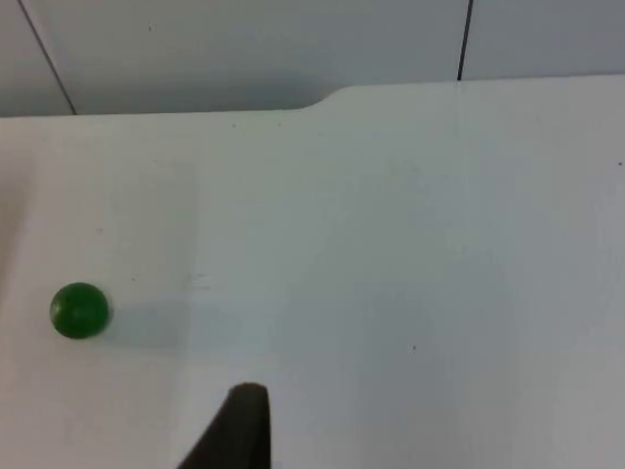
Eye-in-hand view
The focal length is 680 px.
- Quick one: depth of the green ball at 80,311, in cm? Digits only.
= 52.0
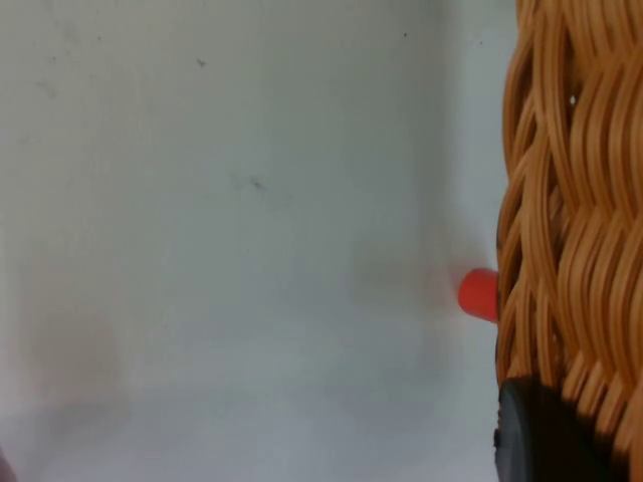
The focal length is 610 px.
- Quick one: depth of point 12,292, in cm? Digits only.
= 25.8
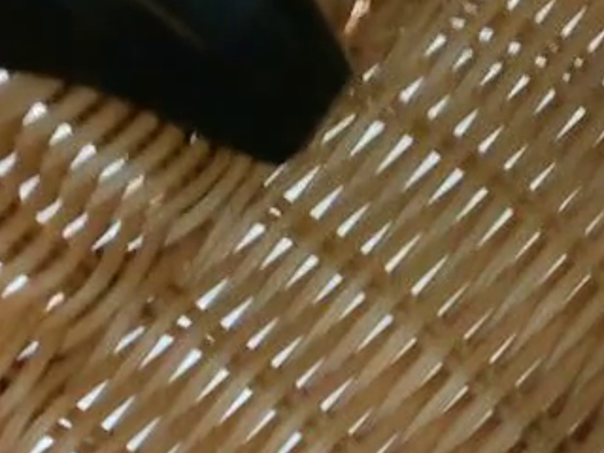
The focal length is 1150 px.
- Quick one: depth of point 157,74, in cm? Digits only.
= 17.3
